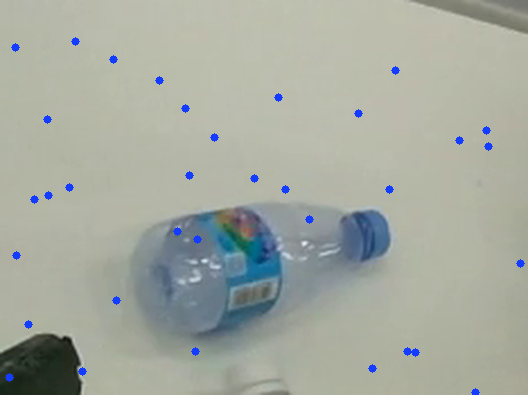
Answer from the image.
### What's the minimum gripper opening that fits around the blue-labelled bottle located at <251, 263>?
0.060 metres or so.

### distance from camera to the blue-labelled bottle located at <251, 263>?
Looks like 0.472 metres.

